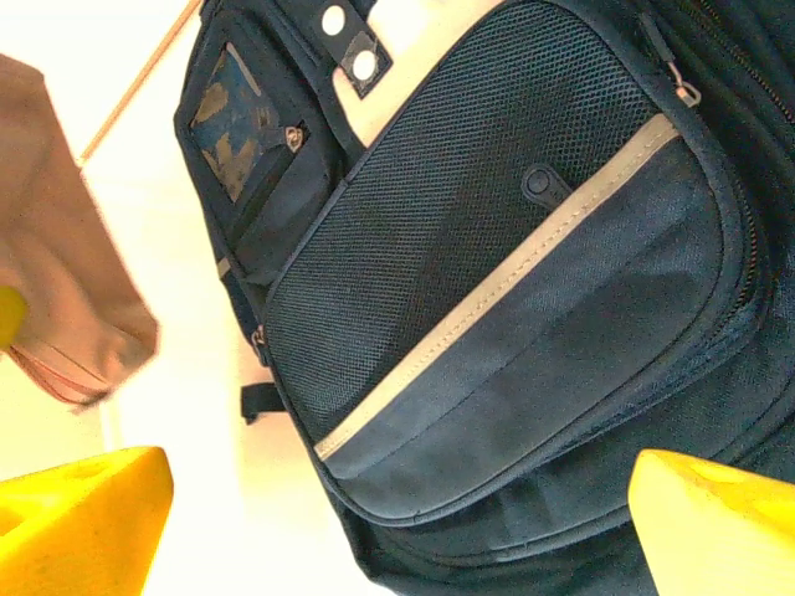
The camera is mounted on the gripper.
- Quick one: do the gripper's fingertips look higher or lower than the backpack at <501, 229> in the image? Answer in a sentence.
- The gripper's fingertips are lower in the image.
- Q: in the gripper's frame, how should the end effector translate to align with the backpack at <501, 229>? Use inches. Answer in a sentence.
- Move 1.5 in right and 0.6 in up to align with the backpack at <501, 229>.
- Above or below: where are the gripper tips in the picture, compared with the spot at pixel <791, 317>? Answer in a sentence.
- The gripper tips appear below the spot at pixel <791, 317> in the picture.
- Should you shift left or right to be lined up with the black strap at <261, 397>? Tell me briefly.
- From what I can see, left.
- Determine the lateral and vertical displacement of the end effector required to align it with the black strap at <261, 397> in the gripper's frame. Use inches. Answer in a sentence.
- To line the gripper up with the black strap at <261, 397> in its own frame, it should move 4.6 in left and 7.4 in down.
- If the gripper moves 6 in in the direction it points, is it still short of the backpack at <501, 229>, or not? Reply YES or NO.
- NO
